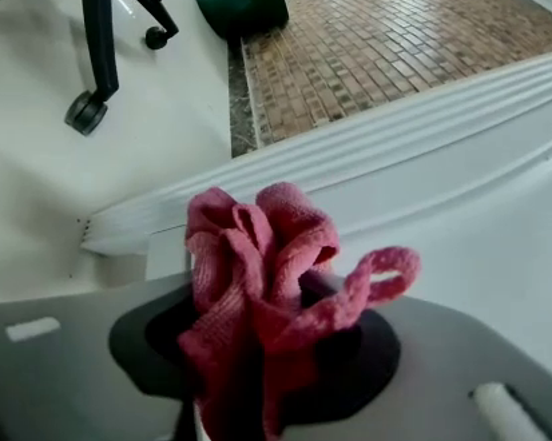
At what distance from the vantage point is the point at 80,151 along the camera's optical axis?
223 mm

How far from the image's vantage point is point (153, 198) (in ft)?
0.610

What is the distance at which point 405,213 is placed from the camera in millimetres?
110

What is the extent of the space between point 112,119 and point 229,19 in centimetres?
129.5

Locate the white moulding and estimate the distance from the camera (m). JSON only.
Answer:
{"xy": [428, 150], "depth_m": 0.110}

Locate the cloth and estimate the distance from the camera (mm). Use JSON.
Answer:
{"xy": [254, 258], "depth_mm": 87}

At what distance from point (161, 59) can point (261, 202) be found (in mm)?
655

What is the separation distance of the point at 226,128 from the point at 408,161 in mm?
821

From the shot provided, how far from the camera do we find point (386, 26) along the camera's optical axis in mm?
692

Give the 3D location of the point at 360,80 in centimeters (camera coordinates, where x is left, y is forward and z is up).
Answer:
(-36.5, 67.1, 55.0)

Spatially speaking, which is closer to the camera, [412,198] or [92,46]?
[412,198]

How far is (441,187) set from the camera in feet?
0.340

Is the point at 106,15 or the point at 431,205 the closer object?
the point at 431,205

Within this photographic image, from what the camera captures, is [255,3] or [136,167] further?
[255,3]

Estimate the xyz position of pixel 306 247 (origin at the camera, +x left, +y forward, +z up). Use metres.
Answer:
(-0.014, 0.091, -0.012)

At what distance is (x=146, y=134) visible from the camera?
0.362m

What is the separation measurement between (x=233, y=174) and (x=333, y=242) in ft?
0.328

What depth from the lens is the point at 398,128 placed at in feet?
0.394

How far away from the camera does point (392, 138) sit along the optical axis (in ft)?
0.395
